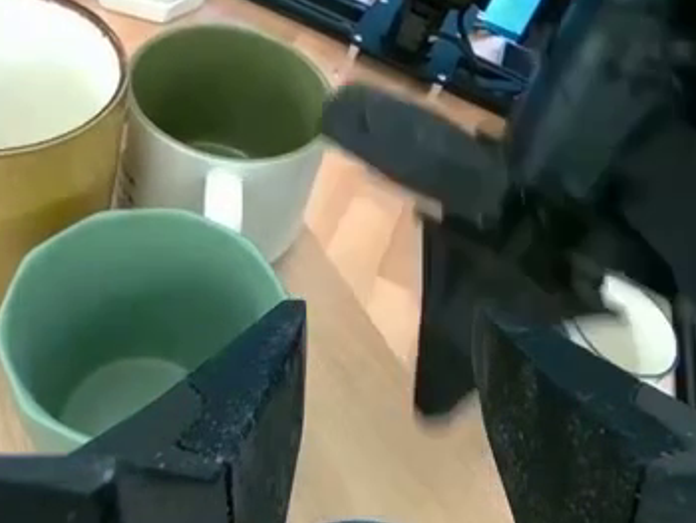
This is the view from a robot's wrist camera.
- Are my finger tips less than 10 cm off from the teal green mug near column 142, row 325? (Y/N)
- N
